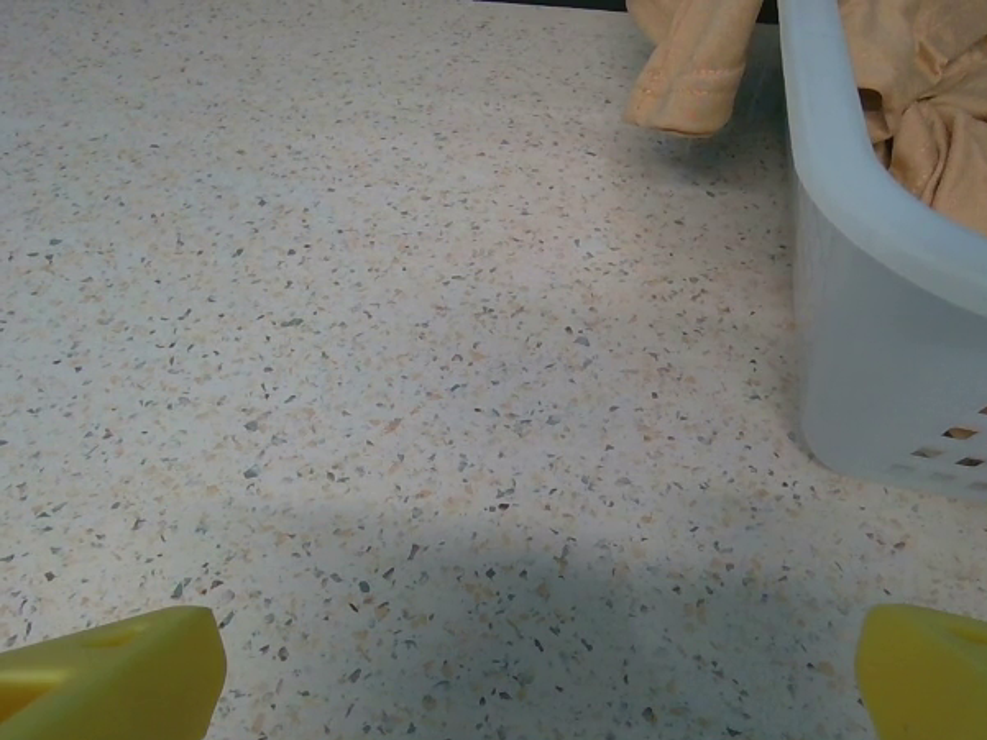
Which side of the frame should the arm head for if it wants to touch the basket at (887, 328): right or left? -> right
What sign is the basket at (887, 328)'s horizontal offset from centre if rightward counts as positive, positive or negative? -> positive
